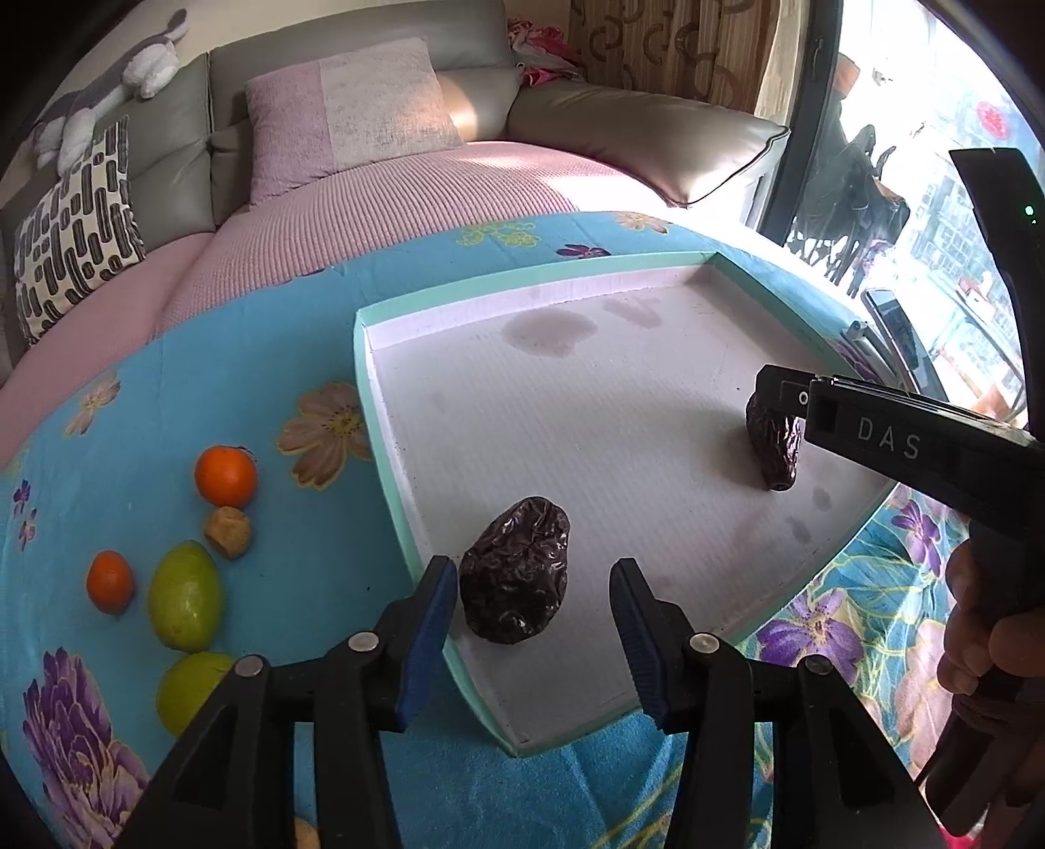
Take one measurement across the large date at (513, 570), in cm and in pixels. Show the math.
Actual size ≈ 5.0 cm
Endpoints: (510, 645), (516, 502)
Apparent size = sqrt((516 - 510)^2 + (645 - 502)^2) = 143 px
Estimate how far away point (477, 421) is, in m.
0.198
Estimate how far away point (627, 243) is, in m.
0.337
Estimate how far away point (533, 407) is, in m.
0.205
